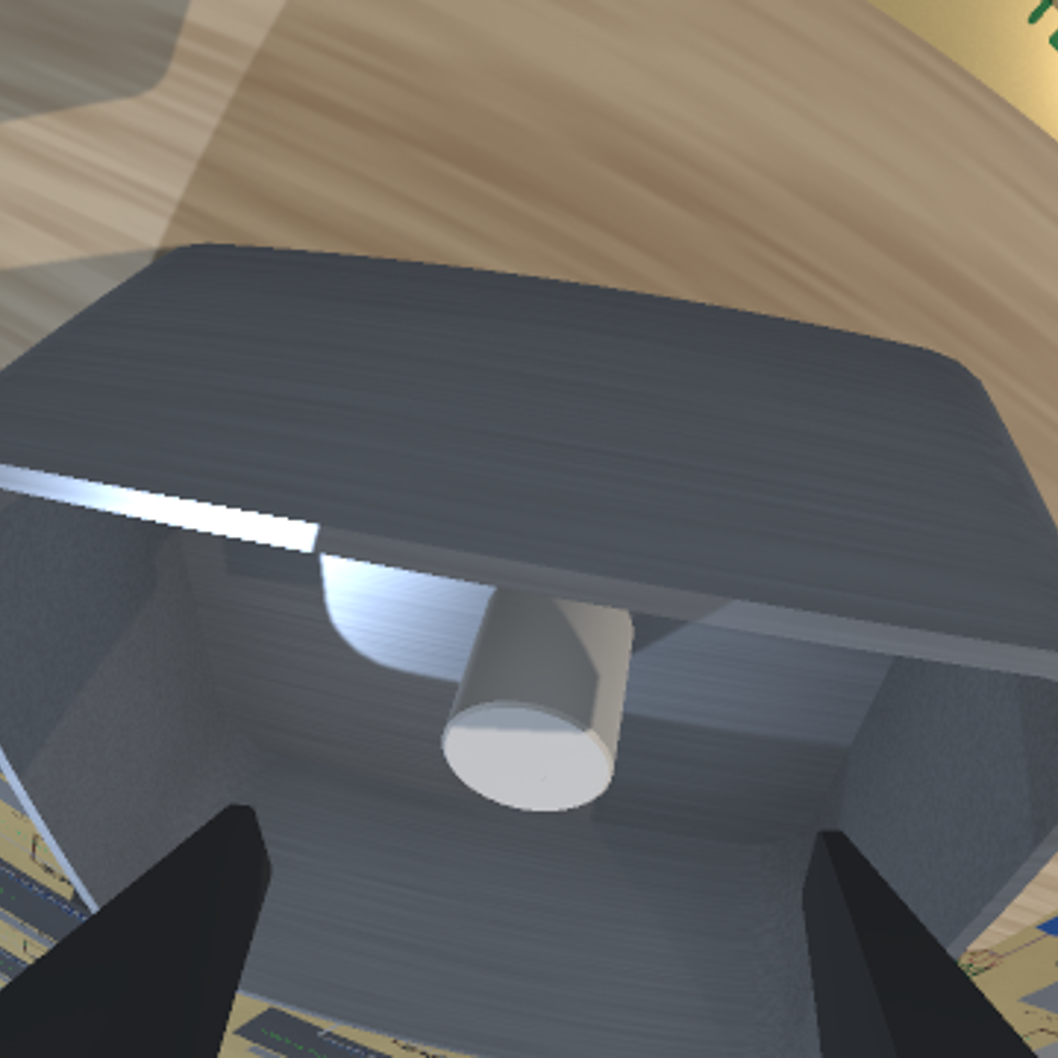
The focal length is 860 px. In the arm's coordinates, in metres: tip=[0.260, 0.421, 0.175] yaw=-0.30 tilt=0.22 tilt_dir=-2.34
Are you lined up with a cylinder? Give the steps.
Cylinder: pixel (542, 700)
Spot straight below the gripper: (596, 546)
Gap right in the image: about -0.005 m
Gap up in the image: about -0.007 m
Image right, in the arm's axes = (cos(yaw), sin(yaw)) = (cos(-0.30), sin(-0.30)) = (0.955, -0.296)
Image up, in the arm's axes = (-sin(yaw), cos(yaw)) = (0.296, 0.955)
Move = gap right * image right + gap up * image up = -0.005 * (0.955, -0.296) + (-0.007) * (0.296, 0.955) = (-0.007, -0.005) m
New position = tip + move = (0.260, 0.421) + (-0.007, -0.005) = (0.253, 0.416) m
Length of the move = sqrt((-0.007)^2 + (-0.005)^2) = 0.009 m
Lined up (within 0.02 m)? 0.009 < 0.02, so yes
